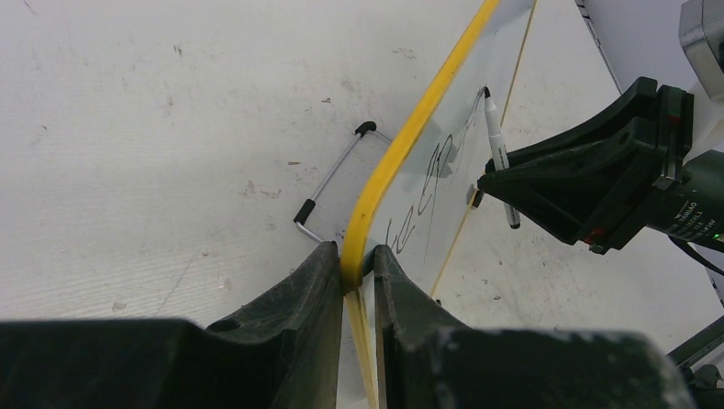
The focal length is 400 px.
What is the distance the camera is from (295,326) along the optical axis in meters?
0.072

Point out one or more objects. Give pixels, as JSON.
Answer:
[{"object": "wire leg", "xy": [327, 178]}]

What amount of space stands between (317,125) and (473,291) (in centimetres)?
25.5

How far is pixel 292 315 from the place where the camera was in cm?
8.1

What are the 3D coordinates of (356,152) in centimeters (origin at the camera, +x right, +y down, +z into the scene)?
(-0.6, -5.7, 44.1)

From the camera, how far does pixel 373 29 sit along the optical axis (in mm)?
520

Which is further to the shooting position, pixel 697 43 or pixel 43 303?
pixel 43 303

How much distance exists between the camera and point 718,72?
0.571ft

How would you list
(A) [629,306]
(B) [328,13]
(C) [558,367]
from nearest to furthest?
(C) [558,367] → (B) [328,13] → (A) [629,306]

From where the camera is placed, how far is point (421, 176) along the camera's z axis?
16.6 centimetres

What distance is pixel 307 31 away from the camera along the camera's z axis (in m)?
0.470

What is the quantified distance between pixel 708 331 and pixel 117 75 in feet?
2.942

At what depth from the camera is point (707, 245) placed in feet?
0.769

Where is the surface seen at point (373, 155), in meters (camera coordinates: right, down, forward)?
(0.014, -0.055, 0.451)

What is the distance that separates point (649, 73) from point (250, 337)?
1001 millimetres

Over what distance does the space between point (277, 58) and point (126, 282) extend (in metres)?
0.272

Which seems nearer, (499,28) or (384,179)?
(384,179)

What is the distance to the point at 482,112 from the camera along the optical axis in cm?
25.9
